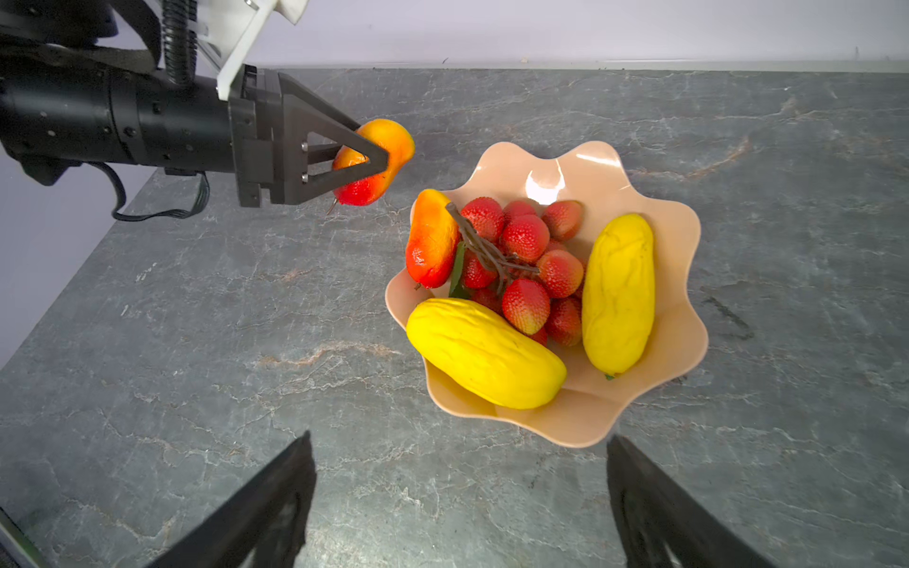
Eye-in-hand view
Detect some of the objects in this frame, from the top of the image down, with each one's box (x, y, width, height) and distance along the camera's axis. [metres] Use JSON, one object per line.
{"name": "pink scalloped bowl", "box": [385, 141, 323, 306], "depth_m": 0.227}
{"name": "red lychee bunch", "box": [461, 197, 125, 150], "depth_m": 0.238}
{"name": "yellow papaya", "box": [581, 213, 74, 162], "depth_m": 0.227}
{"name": "yellow papaya", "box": [406, 298, 161, 111], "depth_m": 0.226}

